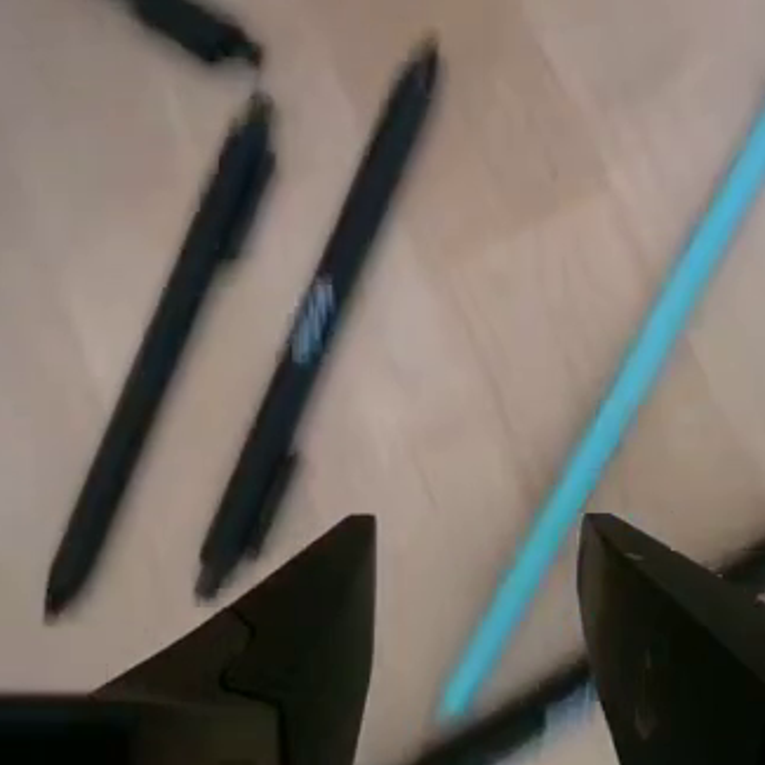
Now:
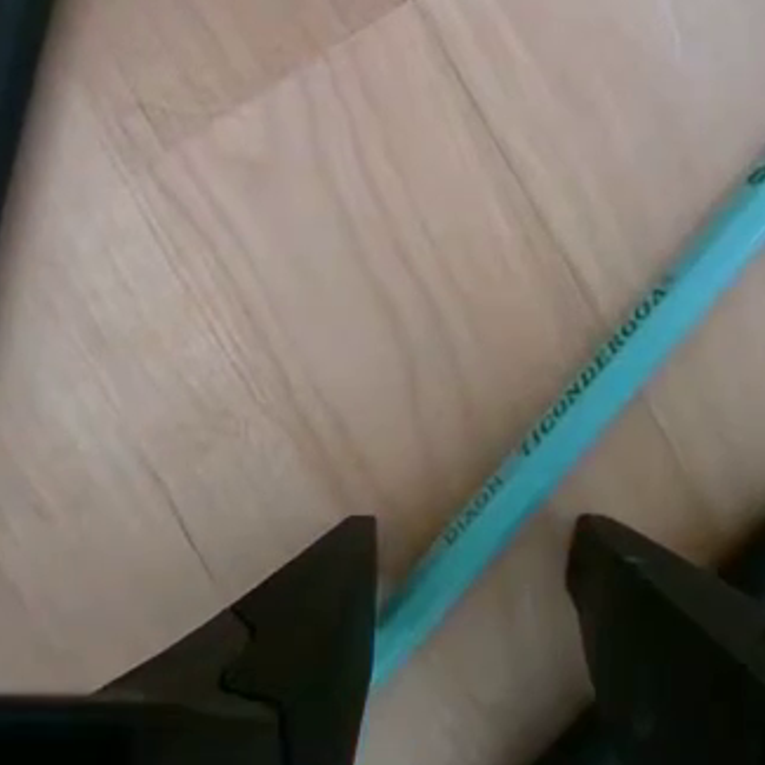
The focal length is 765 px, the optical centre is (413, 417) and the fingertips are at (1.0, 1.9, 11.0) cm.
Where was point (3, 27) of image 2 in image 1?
[373, 198]
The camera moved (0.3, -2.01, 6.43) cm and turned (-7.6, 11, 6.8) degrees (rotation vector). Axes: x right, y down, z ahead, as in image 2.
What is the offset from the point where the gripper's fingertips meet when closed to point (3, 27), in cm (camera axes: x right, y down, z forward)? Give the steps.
Match in image 1: (373, 198)
Lens distortion: small
Corrected for the turn = (373, 198) rotated by (7.6, -11, -6.8) degrees = (182, 90)
Disparity in x = 182 − 3 = 179 px
Pixels from centre = 182 − 413 = -231 px
Depth = (focal length × move right − pixels from centre × move ahead) ÷ disparity = (765 × 0.3 − (-231) × 6.43) ÷ 179 = (229.5 − (-1485.33)) ÷ 179 = 1714.83 ÷ 179 = 9.6 cm
Right of the camera = (x − centre x) × depth ÷ focal length = (3 − 413) × 9.6 ÷ 765 = -5.1 cm
Down from the camera = (y − centre y) × depth ÷ focal length = (27 − 417) × 9.6 ÷ 765 = -4.9 cm
From the fingertips = (right, down, depth) − fingertips = (-5.1, -4.9, 9.6) − (1.0, 1.9, 11.0) = (-6.1, -6.8, -1.4) cm
Between the fingers? no
